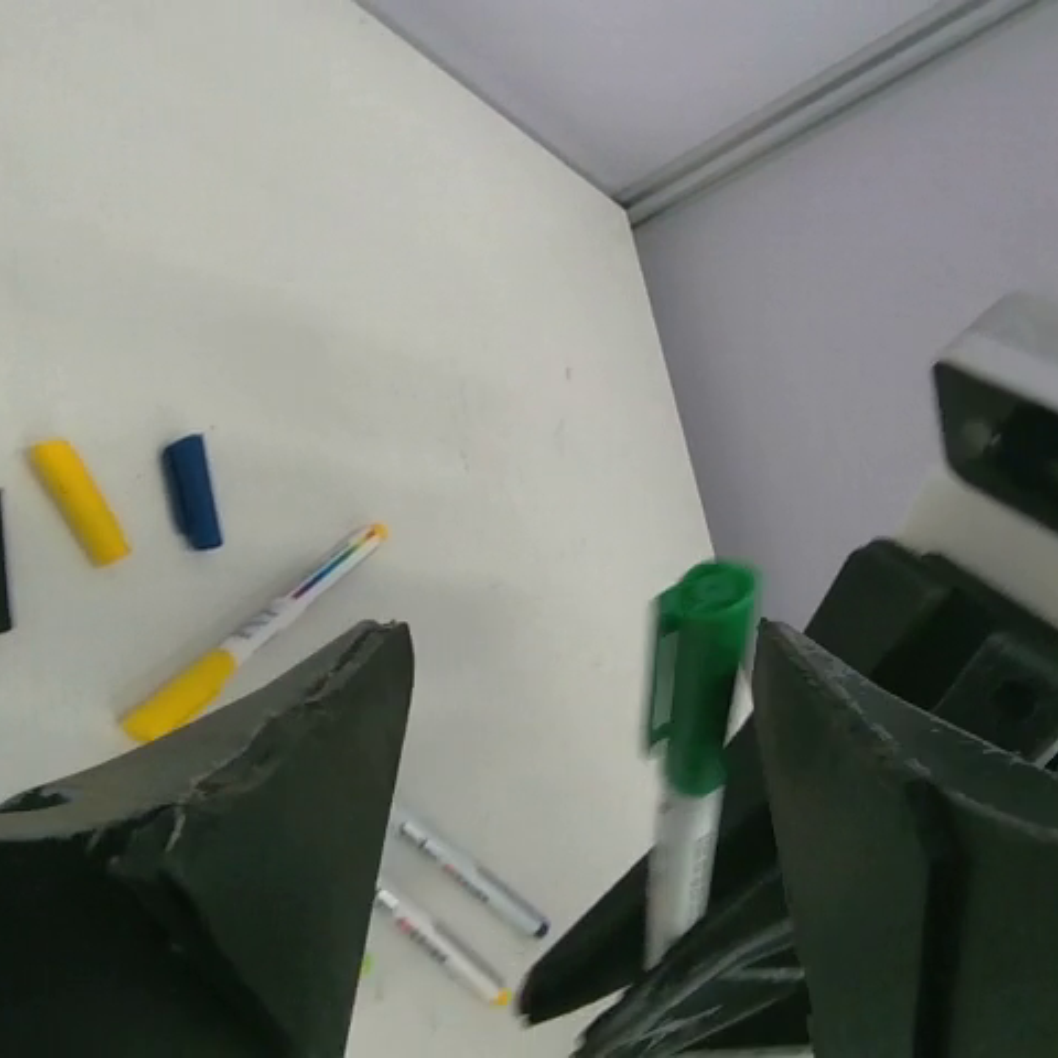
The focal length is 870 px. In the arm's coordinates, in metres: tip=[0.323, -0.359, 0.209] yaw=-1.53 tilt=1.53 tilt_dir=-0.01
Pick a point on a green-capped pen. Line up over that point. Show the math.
Green-capped pen: at (702, 618)
Where the gripper would land: (28, 824)
Offset right in the image: about -0.011 m, after correcting for the viewing angle (in raw pixels, the point is right of the landing spot)
Offset up in the image: about -0.011 m, after correcting for the viewing angle (in raw pixels, the point is above the landing spot)
Image right, in the arm's axes = (cos(yaw), sin(yaw)) = (cos(-1.53), sin(-1.53)) = (0.041, -0.999)
Image up, in the arm's axes = (-sin(yaw), cos(yaw)) = (0.999, 0.041)
Move = offset right * image right + offset up * image up = -0.011 * (0.041, -0.999) + (-0.011) * (0.999, 0.041) = (-0.011, 0.011) m
New position = tip + move = (0.323, -0.359) + (-0.011, 0.011) = (0.312, -0.348) m
Length of the move = sqrt((-0.011)^2 + 0.011^2) = 0.016 m
Lined up before moving (within 0.02 m)? 0.016 < 0.02, so yes
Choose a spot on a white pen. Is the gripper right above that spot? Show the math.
White pen: at (461, 869)
Where the gripper would land: (28, 824)
Offset right in the image: about 0.168 m
Offset up in the image: about 0.027 m, after correcting for the viewing angle (in raw pixels, the point is below the landing spot)
Image right, in the arm's axes = (cos(yaw), sin(yaw)) = (cos(-1.53), sin(-1.53)) = (0.041, -0.999)
Image up, in the arm's axes = (-sin(yaw), cos(yaw)) = (0.999, 0.041)
Move = offset right * image right + offset up * image up = 0.168 * (0.041, -0.999) + 0.027 * (0.999, 0.041) = (0.034, -0.167) m
New position = tip + move = (0.323, -0.359) + (0.034, -0.167) = (0.357, -0.526) m
Length of the move = sqrt(0.034^2 + (-0.167)^2) = 0.170 m
Lined up (within 0.02 m)? 0.170 >= 0.02, so no
